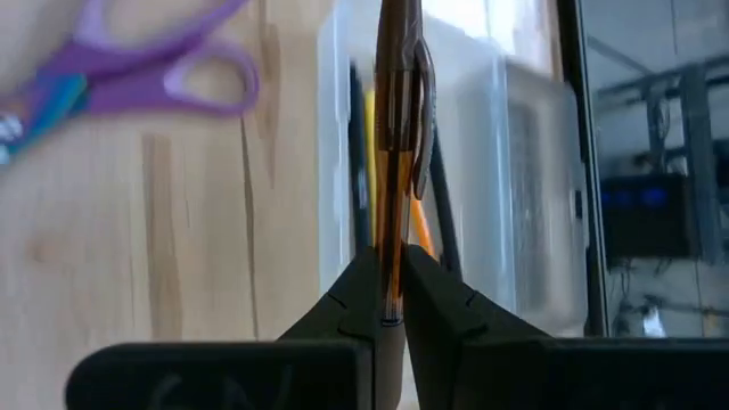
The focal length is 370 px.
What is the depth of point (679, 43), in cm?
283.6
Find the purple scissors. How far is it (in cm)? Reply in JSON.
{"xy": [99, 78], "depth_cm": 14.0}
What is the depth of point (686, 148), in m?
2.33
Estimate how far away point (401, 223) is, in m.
0.09
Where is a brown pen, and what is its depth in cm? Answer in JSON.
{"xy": [403, 64], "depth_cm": 7.9}
